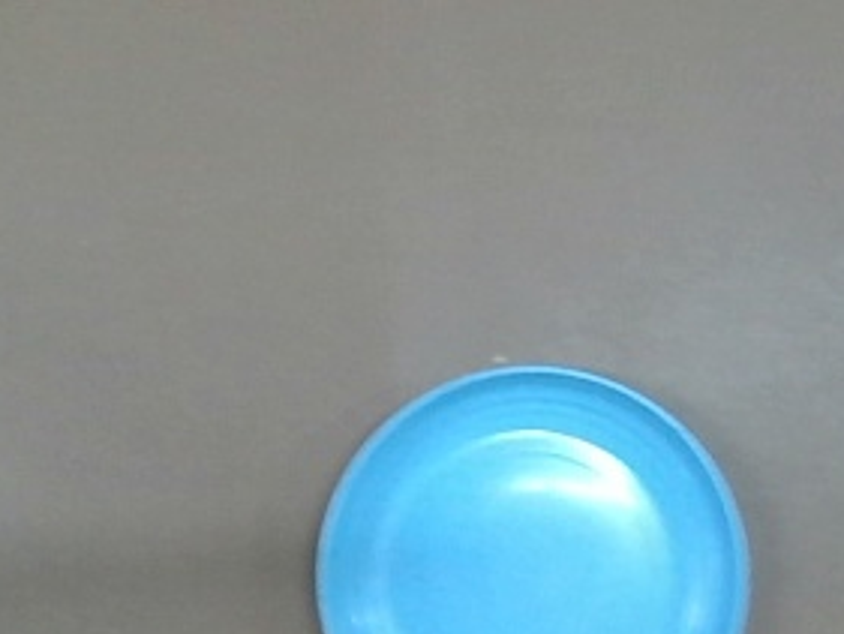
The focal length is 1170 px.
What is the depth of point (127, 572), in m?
0.568
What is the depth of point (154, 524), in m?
0.567
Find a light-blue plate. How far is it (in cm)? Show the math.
Location: (533, 566)
Edges: (319, 579), (746, 579)
Span in pixels = 746 − 319 = 427 px
Actual span ≈ 19.8 cm
Distance from the camera = focal length × actual span / span in pixels = 1170 × 19.8 / 427 = 54.3 cm
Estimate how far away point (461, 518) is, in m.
0.556
